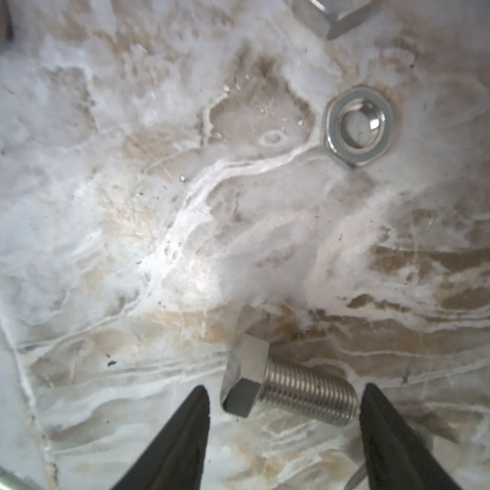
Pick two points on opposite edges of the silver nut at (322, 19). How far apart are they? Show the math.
Physical size ≈ 2.1 cm
Edges: (299, 19), (365, 19)
Size in the image = 365 - 299 = 66 px
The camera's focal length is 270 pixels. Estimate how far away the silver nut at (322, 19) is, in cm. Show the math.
Distance from the camera = focal length * physical size / size in the image = 270 * 2.1 / 66 = 8.6 cm
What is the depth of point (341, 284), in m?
0.107
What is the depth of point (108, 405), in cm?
11.5
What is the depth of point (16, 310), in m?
0.106
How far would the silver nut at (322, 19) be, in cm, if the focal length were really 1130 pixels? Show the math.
Distance from the camera = focal length * physical size / size in the image = 1130 * 2.1 / 66 = 36.0 cm
